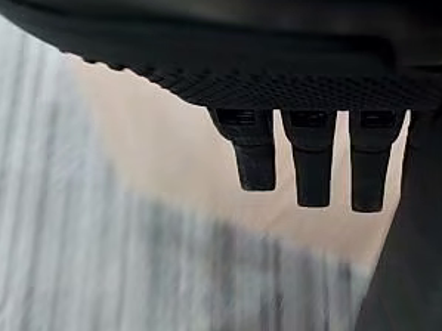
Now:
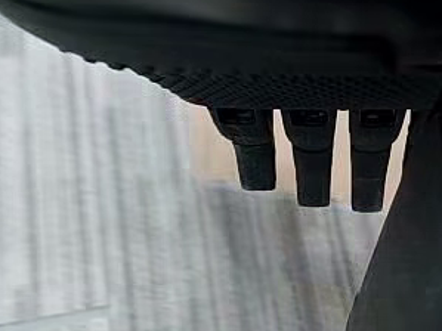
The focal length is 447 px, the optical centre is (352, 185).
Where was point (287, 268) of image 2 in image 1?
[206, 299]
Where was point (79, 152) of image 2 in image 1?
[9, 143]
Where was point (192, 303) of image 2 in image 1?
[93, 323]
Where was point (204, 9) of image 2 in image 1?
on the gripper
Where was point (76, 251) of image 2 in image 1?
out of view
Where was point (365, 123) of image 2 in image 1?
on the gripper
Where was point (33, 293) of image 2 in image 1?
out of view
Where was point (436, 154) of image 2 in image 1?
on the gripper
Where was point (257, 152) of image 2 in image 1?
on the gripper
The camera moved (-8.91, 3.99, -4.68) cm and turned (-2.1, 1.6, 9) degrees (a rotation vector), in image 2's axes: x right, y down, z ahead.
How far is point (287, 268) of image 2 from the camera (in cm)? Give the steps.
In image 1: (206, 299)
Lens distortion: small
Without the rotation = (206, 299) rotated by (2.1, -1.6, -9) degrees = (212, 305)
Disparity in x = 212 − 287 = -75 px
Pixels from centre = 212 − 352 = -140 px
Depth = (focal length × move right − pixels from centre × move ahead) ÷ disparity = (447 × (-8.91) − (-140) × (-4.68)) ÷ (-75) = (-3982.77 − 655.2) ÷ (-75) = -4637.97 ÷ (-75) = 61.8 cm
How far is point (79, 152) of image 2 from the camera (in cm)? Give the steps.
In image 1: (9, 143)
Lens distortion: small
Without the rotation = (9, 143) rotated by (2.1, -1.6, -9) degrees = (-16, 182)
Disparity in x = -16 − 79 = -95 px
Pixels from centre = -16 − 352 = -368 px
Depth = (focal length × move right − pixels from centre × move ahead) ÷ disparity = (447 × (-8.91) − (-368) × (-4.68)) ÷ (-95) = (-3982.77 − 1722.24) ÷ (-95) = -5705.01 ÷ (-95) = 60.1 cm
